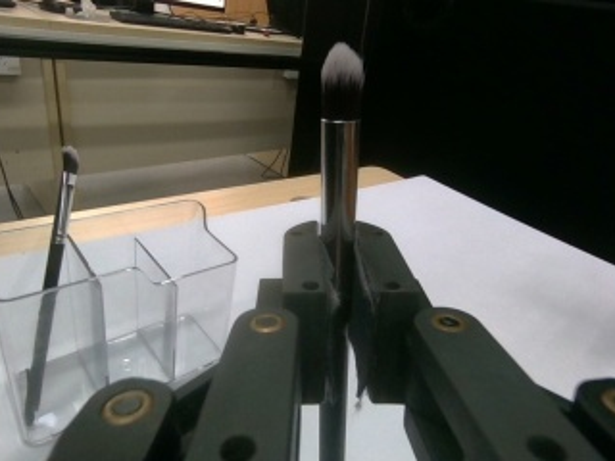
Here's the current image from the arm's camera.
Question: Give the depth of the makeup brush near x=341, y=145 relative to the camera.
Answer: 8.6 centimeters

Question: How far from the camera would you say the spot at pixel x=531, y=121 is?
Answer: 113.6 centimeters

